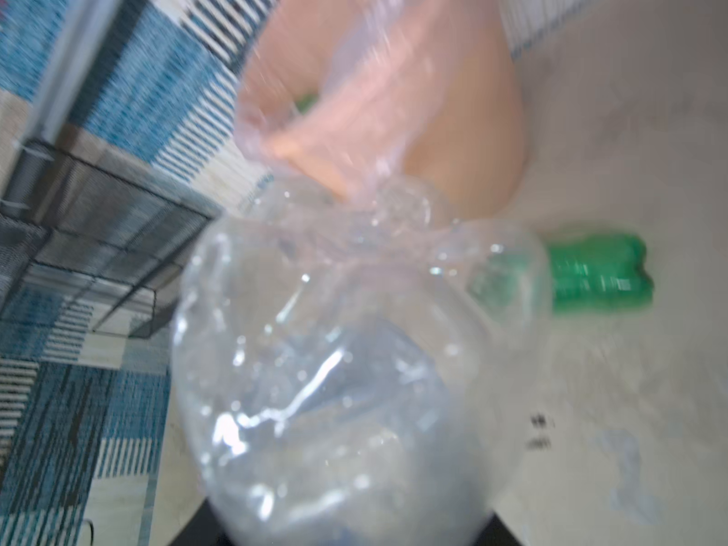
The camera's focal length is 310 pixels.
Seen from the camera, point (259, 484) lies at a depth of 75 millimeters.
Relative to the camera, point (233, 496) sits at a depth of 66 millimeters.
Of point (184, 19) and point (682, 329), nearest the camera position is point (682, 329).
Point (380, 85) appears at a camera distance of 190 millimeters.
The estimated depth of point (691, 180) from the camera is 284 millimeters.
